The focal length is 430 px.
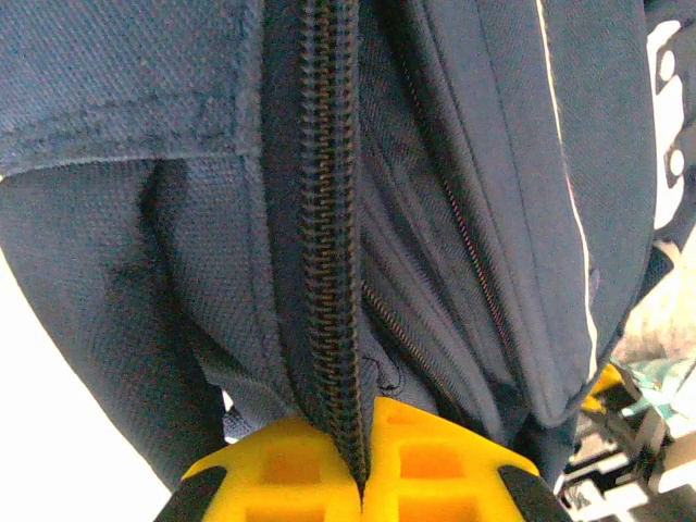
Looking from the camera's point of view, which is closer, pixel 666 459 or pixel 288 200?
pixel 288 200

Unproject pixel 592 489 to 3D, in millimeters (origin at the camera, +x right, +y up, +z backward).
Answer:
(133, -127, -235)

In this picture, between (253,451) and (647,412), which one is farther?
(647,412)

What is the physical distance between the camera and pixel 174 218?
0.217 feet

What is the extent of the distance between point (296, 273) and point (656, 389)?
556mm

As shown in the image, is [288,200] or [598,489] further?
[598,489]

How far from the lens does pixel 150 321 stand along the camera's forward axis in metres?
0.072

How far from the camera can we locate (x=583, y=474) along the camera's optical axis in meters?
0.238

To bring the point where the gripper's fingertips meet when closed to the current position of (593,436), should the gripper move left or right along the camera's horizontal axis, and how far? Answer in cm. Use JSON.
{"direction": "right", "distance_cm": 13.3}

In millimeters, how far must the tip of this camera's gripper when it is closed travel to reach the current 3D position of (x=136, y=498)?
195

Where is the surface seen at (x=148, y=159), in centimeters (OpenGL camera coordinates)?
(-3.0, 1.5, -6.3)

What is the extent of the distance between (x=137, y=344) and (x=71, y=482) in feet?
0.614

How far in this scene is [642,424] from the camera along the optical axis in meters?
0.246

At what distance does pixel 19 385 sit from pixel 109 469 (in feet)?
0.208

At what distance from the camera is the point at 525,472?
61 mm

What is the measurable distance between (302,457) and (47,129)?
0.062 meters

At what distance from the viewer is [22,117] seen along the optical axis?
0.061m

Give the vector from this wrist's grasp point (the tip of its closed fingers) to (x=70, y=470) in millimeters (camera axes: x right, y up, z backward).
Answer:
(-135, -64, -107)

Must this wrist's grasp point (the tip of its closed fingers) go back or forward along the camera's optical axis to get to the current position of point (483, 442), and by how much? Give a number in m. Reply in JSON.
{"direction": "back", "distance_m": 0.024}

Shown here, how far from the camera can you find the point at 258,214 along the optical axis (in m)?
0.062

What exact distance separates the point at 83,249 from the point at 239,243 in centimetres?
2.6

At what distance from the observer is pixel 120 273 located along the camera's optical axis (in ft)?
0.224

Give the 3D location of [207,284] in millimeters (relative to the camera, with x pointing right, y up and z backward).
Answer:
(-24, -4, -69)

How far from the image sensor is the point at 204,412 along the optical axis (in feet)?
0.265

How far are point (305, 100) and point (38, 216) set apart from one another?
0.155 ft
